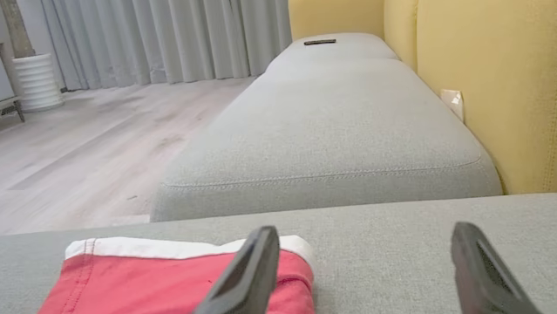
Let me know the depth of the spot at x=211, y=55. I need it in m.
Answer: The depth is 3.863 m.
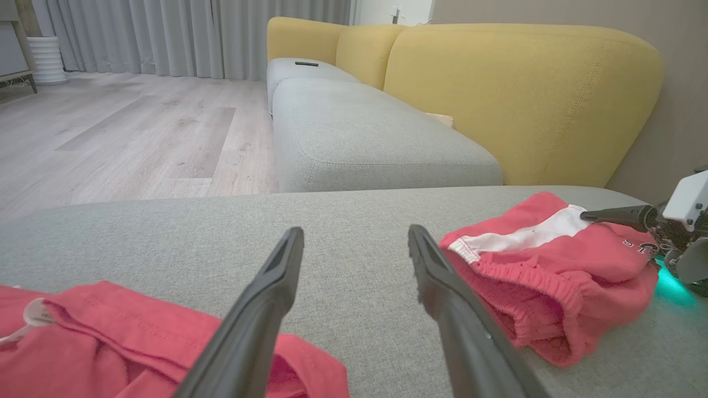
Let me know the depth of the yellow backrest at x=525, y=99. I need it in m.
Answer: The depth is 0.698 m.
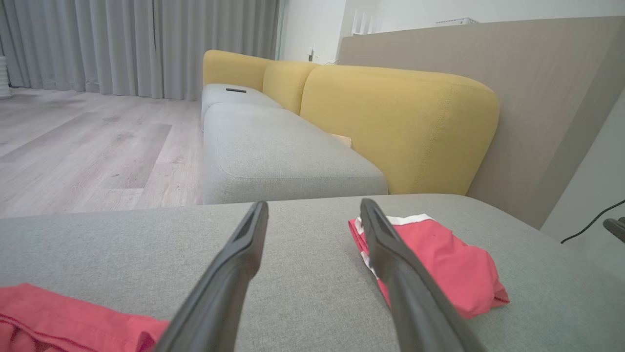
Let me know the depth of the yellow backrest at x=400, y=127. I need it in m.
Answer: The depth is 0.814 m.
